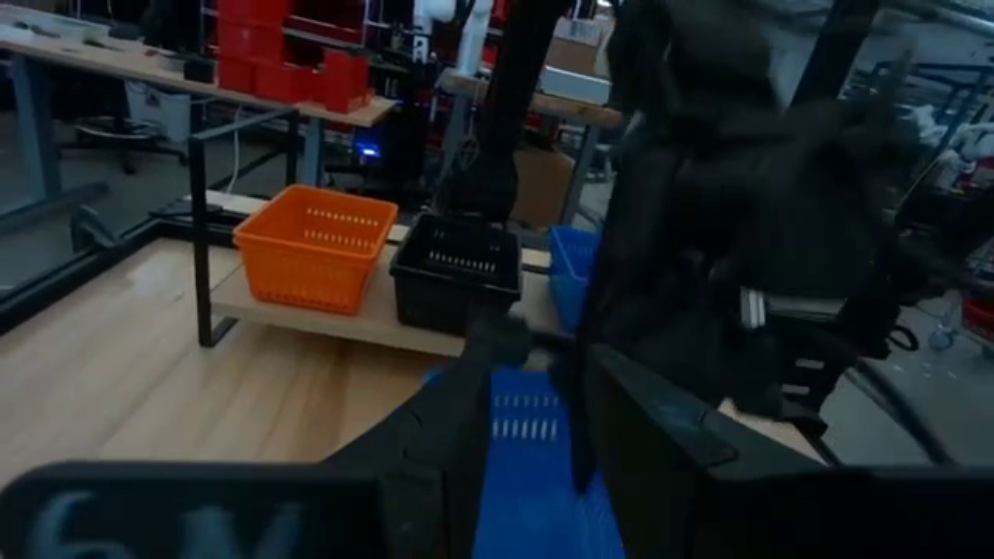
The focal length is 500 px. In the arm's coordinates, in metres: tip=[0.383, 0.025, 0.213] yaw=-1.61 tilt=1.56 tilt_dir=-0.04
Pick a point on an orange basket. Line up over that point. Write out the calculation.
Orange basket: at (305, 280)
Where the gripper would land: below the picture
Error right in the picture ~ -0.152 m
Error up in the picture ~ 0.296 m
Picture right, in the arm's axes = (cos(yaw), sin(yaw)) = (cos(-1.61), sin(-1.61)) = (-0.039, -0.999)
Picture up, in the arm's axes = (-sin(yaw), cos(yaw)) = (0.999, -0.039)
Move = error right * picture right + error up * picture up = -0.152 * (-0.039, -0.999) + 0.296 * (0.999, -0.039) = (0.302, 0.140) m
Goal = tip + move = (0.383, 0.025) + (0.302, 0.140) = (0.685, 0.165) m
Length of the move = sqrt(0.302**2 + 0.140**2) = 0.333 m
Lined up to begin with (within 0.02 m)? 0.333 >= 0.02, so no
